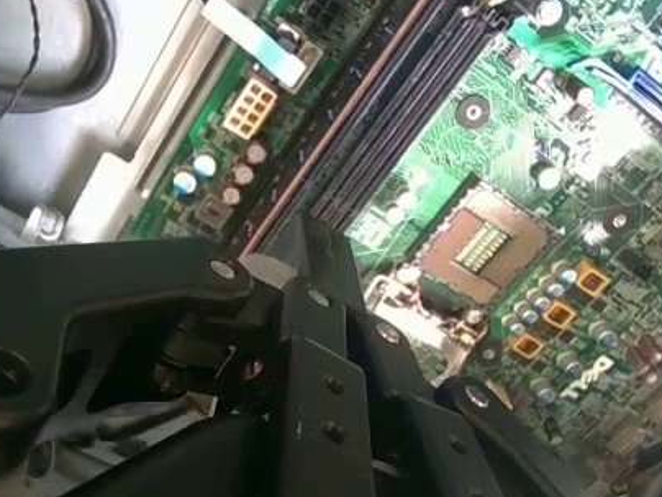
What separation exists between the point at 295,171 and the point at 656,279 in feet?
0.530

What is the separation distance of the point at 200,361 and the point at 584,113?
0.182m

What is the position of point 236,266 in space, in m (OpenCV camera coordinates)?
(-0.017, 0.003, 0.116)

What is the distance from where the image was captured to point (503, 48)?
22.4cm

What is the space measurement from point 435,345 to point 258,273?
15.4 centimetres

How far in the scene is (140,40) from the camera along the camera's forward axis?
227 mm

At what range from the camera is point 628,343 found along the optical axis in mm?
285

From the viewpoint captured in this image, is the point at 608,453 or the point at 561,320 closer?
the point at 561,320

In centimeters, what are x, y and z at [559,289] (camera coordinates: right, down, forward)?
(9.0, 1.6, 26.0)

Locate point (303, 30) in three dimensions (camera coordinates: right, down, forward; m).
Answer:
(-0.009, -0.072, 0.215)

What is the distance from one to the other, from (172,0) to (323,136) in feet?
0.252

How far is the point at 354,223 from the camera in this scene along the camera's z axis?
0.250 meters

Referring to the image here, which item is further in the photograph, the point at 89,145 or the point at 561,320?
the point at 561,320

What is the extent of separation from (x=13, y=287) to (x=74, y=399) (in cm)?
2.1

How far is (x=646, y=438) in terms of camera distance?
297 millimetres

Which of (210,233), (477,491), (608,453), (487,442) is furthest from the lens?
(608,453)

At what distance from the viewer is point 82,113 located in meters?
0.237

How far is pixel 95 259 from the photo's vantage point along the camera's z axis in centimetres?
9.4

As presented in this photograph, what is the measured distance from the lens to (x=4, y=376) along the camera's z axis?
6.9 centimetres

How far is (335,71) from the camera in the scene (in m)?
0.220

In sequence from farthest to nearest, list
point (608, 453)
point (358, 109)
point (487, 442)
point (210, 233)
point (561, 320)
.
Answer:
point (608, 453)
point (561, 320)
point (210, 233)
point (358, 109)
point (487, 442)

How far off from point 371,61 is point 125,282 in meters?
0.135
